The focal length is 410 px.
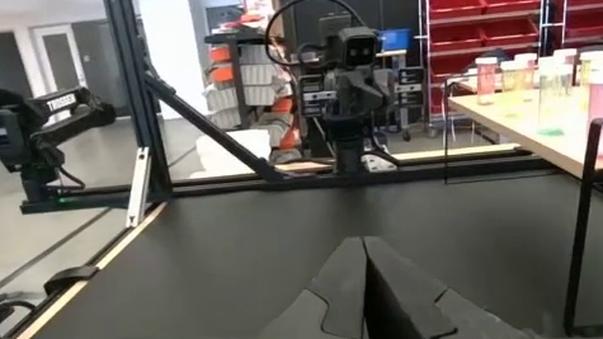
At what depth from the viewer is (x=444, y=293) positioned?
0.069 metres

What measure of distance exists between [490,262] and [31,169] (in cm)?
80.2

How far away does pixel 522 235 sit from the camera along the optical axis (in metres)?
0.493

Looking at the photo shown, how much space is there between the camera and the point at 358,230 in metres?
0.563

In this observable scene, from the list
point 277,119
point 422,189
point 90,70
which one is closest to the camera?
point 422,189

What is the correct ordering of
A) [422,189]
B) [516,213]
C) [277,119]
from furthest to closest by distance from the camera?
[277,119] > [422,189] > [516,213]

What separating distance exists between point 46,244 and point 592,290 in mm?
3120

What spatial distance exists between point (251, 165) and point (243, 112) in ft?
6.825

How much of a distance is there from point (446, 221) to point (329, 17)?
1.127 feet

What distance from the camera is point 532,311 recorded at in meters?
0.356

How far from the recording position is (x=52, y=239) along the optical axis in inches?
112.24

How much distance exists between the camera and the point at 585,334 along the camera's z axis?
32.0 cm

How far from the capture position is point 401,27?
14.236ft

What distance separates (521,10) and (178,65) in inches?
154.41

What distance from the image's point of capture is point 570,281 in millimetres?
310

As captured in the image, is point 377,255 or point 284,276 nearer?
point 377,255

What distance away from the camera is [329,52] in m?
0.613

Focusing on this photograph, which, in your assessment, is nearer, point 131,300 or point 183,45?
point 131,300

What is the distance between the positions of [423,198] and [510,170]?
0.647ft

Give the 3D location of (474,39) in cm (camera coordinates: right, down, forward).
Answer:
(179.7, -134.3, 421.0)

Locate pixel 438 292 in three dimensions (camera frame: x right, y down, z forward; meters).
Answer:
(0.024, 0.021, 0.070)

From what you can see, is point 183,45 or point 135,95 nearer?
point 135,95

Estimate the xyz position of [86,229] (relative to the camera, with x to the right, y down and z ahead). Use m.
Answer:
(-1.533, 0.430, 2.987)
